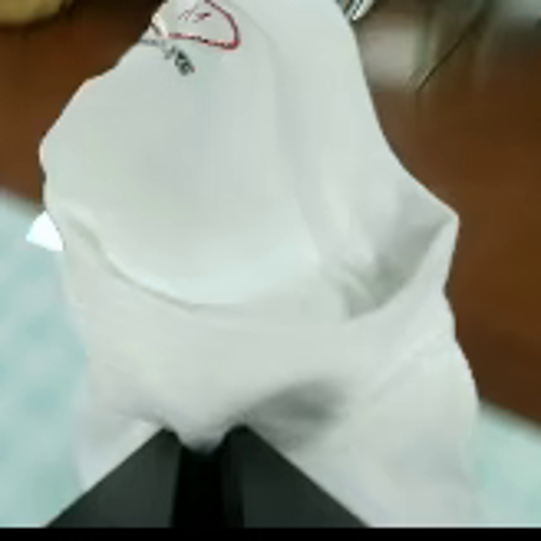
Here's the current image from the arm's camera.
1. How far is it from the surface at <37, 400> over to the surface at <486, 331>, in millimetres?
501 millimetres
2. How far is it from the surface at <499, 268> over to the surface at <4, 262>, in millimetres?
608 millimetres
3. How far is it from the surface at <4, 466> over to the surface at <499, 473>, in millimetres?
483 millimetres
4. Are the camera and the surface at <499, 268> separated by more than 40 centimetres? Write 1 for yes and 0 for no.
1
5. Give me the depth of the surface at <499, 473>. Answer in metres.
0.742 metres
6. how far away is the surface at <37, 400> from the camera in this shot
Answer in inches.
31.0 inches
